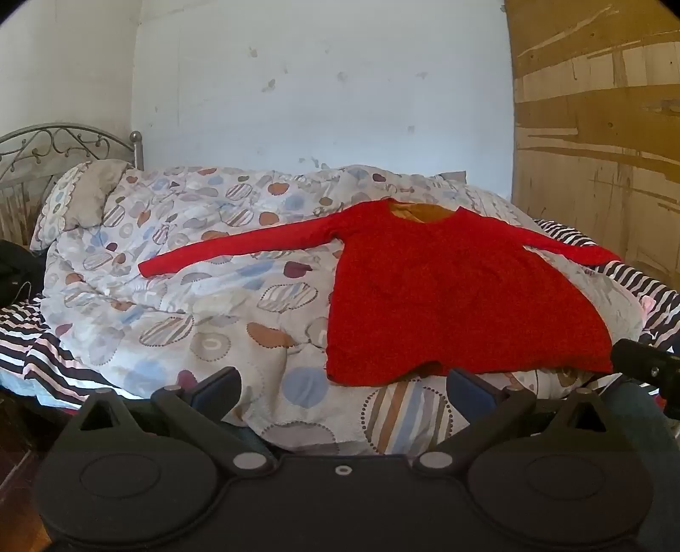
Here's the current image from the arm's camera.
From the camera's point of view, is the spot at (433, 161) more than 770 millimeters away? yes
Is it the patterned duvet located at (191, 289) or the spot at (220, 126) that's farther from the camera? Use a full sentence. Out of the patterned duvet located at (191, 289) and the spot at (220, 126), the one further from the camera is the spot at (220, 126).
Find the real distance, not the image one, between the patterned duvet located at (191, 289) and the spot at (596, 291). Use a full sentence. The segment joining the patterned duvet located at (191, 289) and the spot at (596, 291) has a length of 639 millimeters.
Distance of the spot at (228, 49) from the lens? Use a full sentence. From the viewpoint of this photo, the spot at (228, 49) is 1362 millimeters away.
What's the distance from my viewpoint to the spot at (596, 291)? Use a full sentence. The spot at (596, 291) sits 379 millimeters from the camera.
